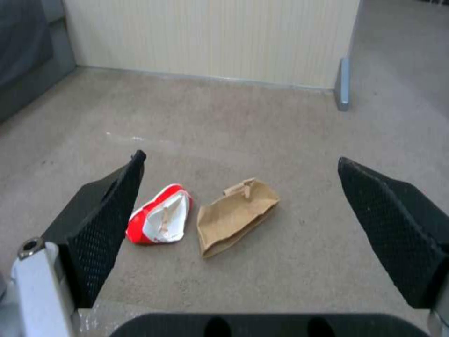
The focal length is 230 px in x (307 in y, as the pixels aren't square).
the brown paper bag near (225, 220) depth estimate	50.4 cm
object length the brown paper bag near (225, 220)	19.1 cm
